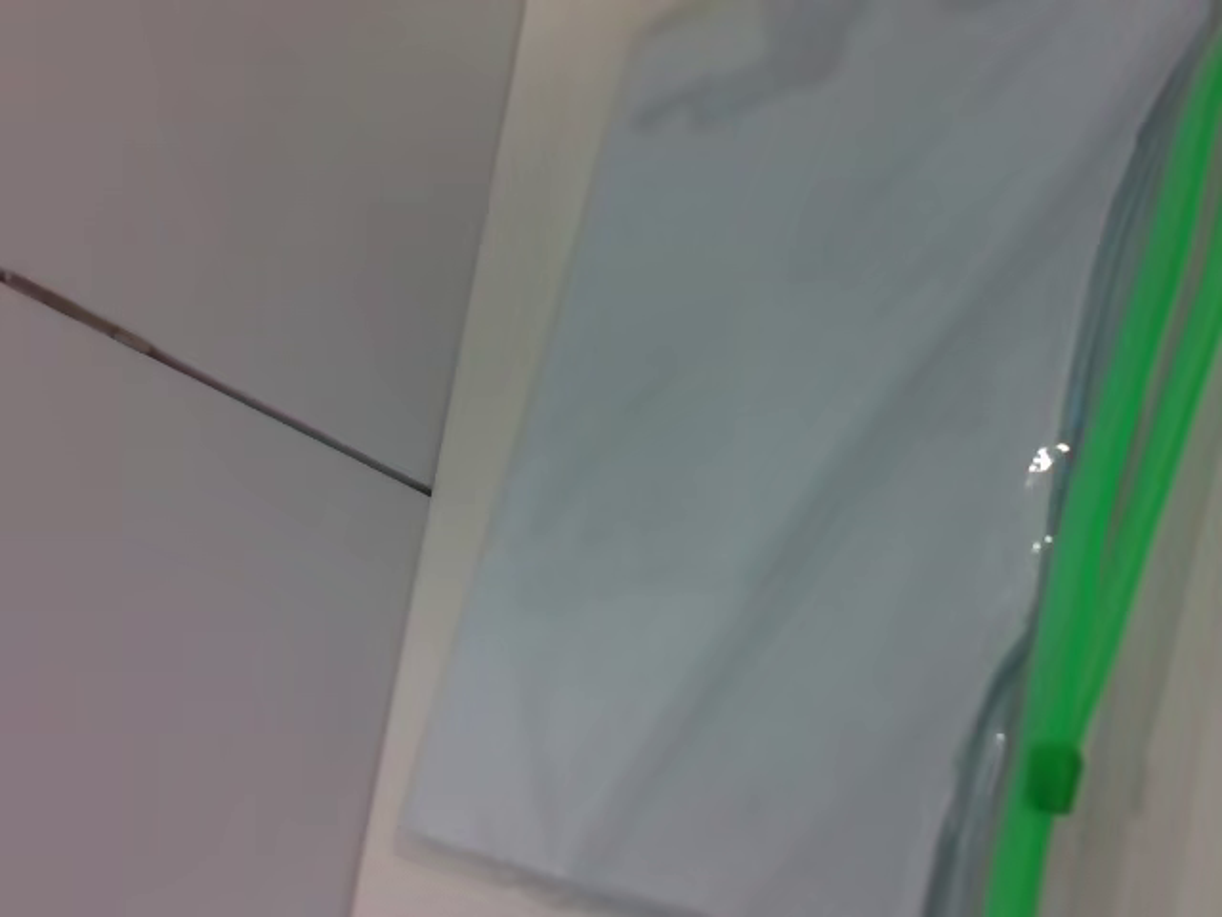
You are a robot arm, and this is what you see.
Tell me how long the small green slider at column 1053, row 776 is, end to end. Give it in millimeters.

around 15 mm

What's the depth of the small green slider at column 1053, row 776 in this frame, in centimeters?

It's roughly 25.7 cm from the lens.

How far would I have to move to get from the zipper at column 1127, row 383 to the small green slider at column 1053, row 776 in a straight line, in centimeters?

Around 9.5 cm.

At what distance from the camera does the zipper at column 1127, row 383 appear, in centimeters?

Around 28.0 cm.

